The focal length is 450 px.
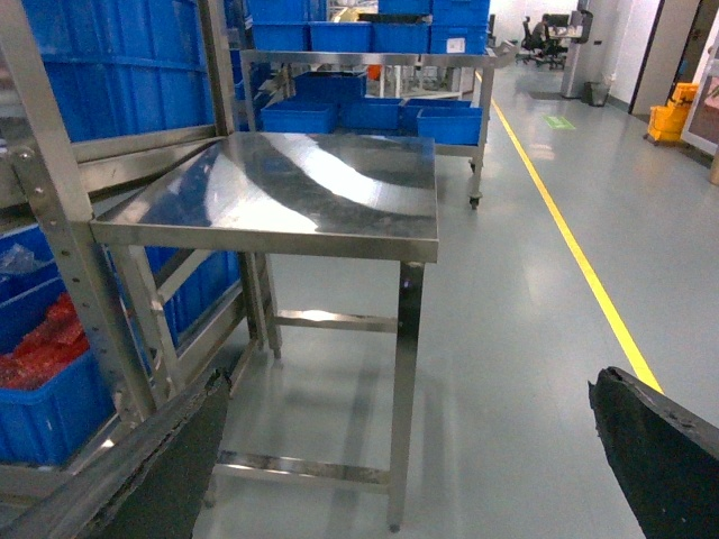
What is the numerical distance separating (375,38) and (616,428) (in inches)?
112.15

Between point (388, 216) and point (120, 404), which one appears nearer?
point (388, 216)

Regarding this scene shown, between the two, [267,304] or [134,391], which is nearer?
[134,391]

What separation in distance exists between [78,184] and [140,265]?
5.96 inches

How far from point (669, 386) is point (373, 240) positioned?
1370 millimetres

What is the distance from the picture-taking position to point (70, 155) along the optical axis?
0.64 m

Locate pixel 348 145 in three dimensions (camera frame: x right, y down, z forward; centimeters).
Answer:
(-4.2, -33.3, 111.9)

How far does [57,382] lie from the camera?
78.2cm

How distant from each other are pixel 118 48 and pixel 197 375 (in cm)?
78.3

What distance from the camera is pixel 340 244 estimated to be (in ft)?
2.17

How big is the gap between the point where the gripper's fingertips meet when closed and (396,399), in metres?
0.75

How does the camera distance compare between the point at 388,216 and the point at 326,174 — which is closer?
the point at 388,216

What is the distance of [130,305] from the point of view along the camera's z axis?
79.6 cm

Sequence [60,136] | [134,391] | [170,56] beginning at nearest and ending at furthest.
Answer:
[60,136], [134,391], [170,56]

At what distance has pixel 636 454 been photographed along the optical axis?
0.09 m

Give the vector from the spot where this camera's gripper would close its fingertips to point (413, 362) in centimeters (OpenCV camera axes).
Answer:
(7.3, 11.9, 67.3)

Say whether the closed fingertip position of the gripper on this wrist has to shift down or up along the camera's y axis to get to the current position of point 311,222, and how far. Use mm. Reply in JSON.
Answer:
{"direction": "up", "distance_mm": 110}

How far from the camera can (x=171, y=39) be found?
40.33 inches

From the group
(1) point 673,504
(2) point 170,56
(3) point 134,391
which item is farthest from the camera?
(2) point 170,56

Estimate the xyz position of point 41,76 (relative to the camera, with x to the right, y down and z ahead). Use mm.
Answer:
(-422, -264, 586)

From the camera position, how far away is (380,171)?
3.056 feet

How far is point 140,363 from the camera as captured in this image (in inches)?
33.47

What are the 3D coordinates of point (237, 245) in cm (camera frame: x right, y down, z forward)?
(-19.3, -5.1, 68.0)

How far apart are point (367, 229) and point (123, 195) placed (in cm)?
46.8

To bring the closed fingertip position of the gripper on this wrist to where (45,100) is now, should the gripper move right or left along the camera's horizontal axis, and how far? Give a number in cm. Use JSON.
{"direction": "left", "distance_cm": 43.3}

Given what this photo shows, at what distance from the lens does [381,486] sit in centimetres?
96.2

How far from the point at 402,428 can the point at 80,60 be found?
0.94m
